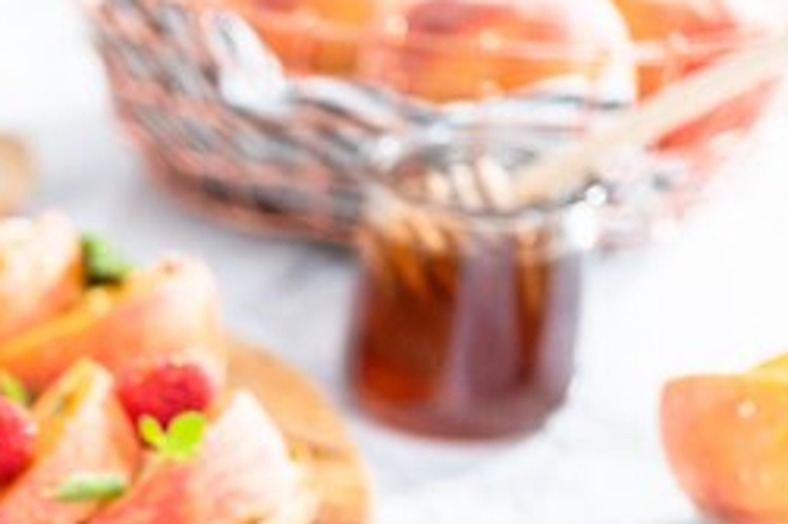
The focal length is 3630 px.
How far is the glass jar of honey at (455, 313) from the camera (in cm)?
101.3
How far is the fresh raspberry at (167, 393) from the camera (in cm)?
92.0
